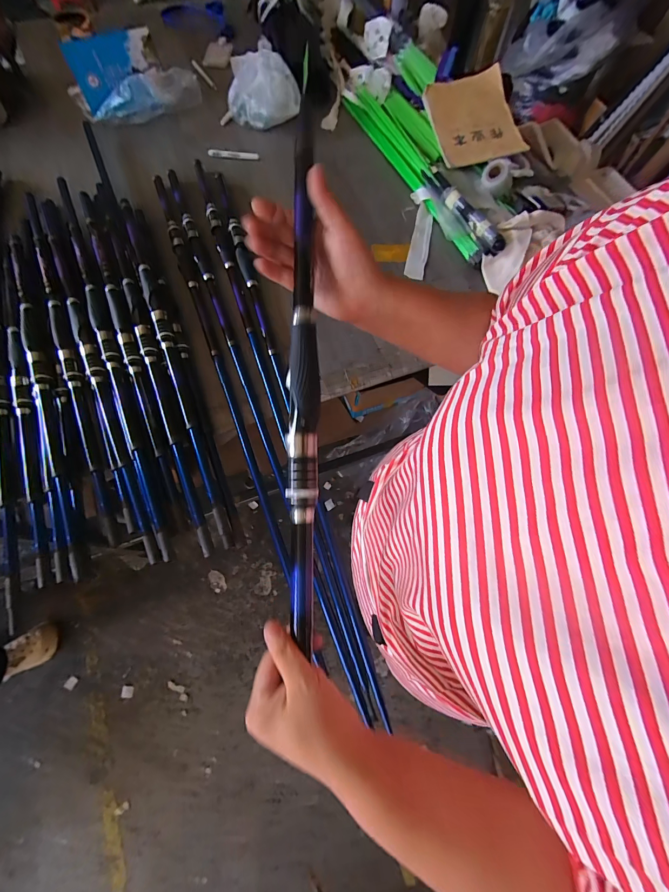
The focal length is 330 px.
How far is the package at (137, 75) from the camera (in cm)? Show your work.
Edges: (68, 91), (200, 91)
Real span ~ 32.3 cm
Span in the image = 200 - 68 = 132 px
Depth = focal length * real span / span in the image = 330 * 32.3 / 132 = 80.7 cm
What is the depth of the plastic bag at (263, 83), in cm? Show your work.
Edges: (262, 47), (262, 131)
Real span ~ 21.0 cm
Span in the image = 131 - 47 = 84 px
Depth = focal length * real span / span in the image = 330 * 21.0 / 84 = 82.5 cm
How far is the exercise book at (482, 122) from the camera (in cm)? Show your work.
Edges: (456, 79), (486, 162)
Real span ~ 21.4 cm
Span in the image = sqrt((486 - 456)**2 + (162 - 79)**2) = 88 px
Depth = focal length * real span / span in the image = 330 * 21.4 / 88 = 80.2 cm
